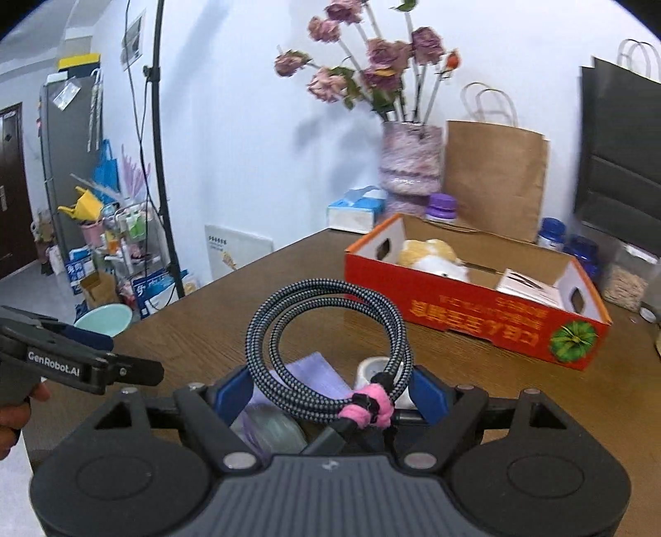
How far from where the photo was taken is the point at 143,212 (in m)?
1.338

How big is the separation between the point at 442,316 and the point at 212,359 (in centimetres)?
25.3

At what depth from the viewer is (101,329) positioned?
1.389 m

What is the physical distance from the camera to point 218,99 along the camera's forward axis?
89.5 centimetres

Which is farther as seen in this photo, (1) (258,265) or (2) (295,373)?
(1) (258,265)

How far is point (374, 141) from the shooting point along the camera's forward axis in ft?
2.230

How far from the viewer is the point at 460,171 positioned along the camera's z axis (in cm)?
54.2

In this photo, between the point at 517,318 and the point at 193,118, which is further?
the point at 193,118

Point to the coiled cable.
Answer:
(326,343)

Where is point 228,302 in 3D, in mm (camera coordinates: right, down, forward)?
(-139, 6, 397)

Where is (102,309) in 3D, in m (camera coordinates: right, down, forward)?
(-1.301, 0.062, 1.393)

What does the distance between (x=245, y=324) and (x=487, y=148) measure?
20.63 inches

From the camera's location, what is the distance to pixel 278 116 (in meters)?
0.796

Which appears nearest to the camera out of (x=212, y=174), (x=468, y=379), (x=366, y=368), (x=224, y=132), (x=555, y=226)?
(x=366, y=368)

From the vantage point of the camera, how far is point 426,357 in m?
0.304

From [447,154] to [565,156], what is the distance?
260mm

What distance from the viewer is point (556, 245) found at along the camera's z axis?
47.3 centimetres

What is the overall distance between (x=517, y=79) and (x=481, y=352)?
558 millimetres
